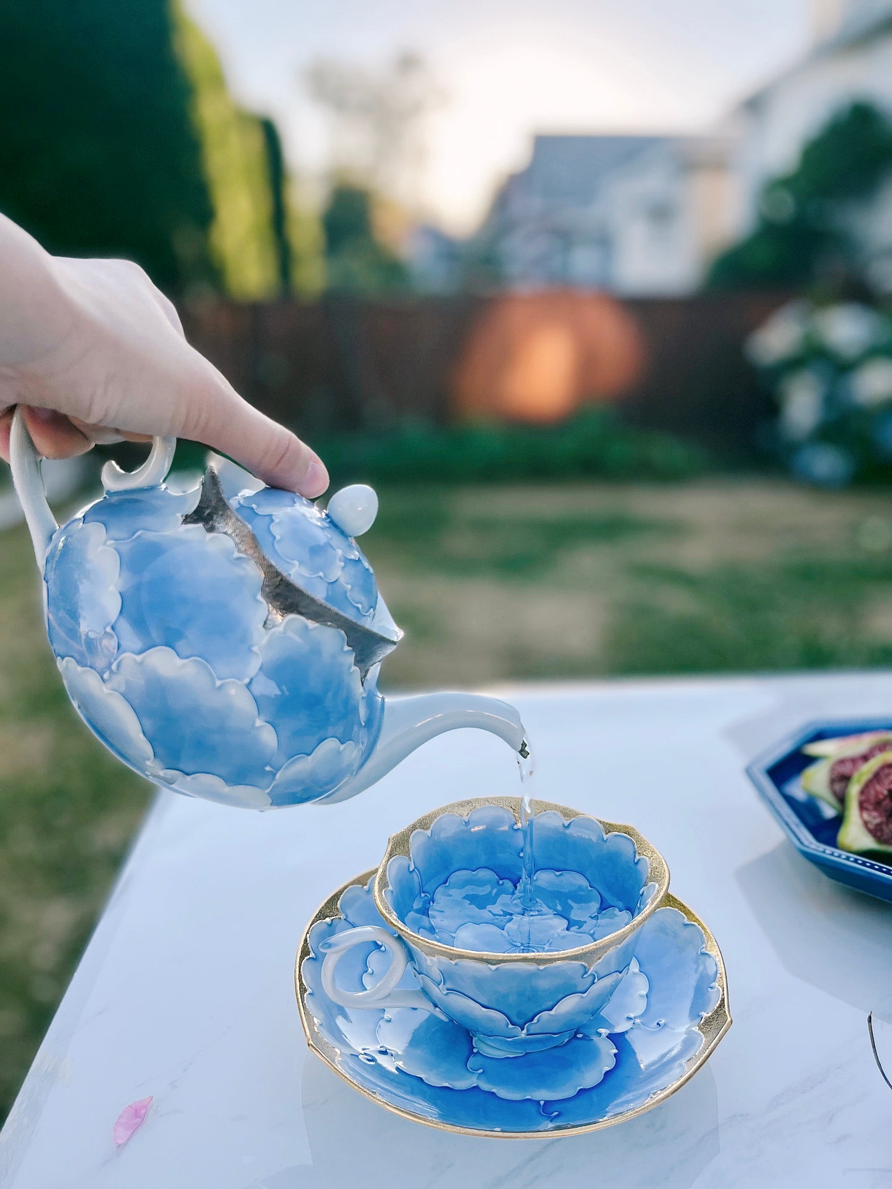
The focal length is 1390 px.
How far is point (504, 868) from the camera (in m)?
0.536
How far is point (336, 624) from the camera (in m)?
0.470
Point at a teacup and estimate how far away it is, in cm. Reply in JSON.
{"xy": [512, 917], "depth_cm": 52.5}
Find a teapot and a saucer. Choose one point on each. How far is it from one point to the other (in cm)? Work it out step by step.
Teapot: pixel (231, 635), depth ≈ 45.9 cm
Saucer: pixel (534, 1081), depth ≈ 46.5 cm
Offset in the image plane ≈ 18.0 cm
Depth offset = 46.5 - 45.9 = 0.6 cm
Distance = sqrt(offset in the image plane^2 + depth offset^2) = sqrt(18.0^2 + 0.6^2) = 18.0 cm
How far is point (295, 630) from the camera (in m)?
0.464
